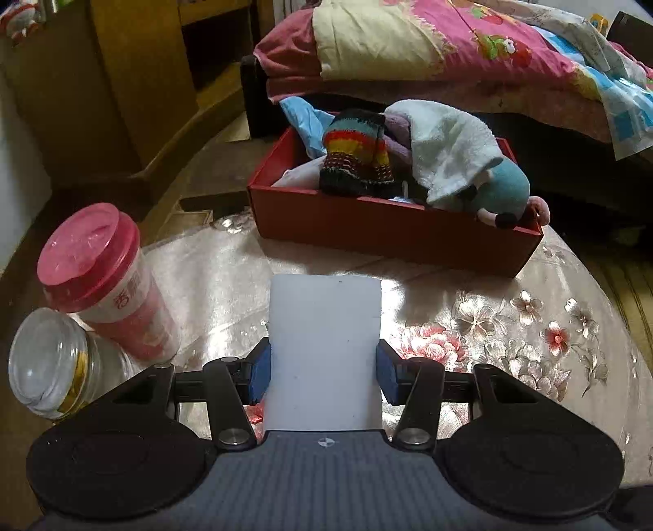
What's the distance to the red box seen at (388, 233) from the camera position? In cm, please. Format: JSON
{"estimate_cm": 27.2}
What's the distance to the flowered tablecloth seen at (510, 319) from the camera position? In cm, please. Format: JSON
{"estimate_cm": 25.2}
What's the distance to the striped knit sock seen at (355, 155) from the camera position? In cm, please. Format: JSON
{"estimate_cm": 23.9}
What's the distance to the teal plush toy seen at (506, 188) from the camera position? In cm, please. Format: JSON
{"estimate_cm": 21.9}
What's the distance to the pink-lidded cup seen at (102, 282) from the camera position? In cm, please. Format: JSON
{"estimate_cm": 13.8}
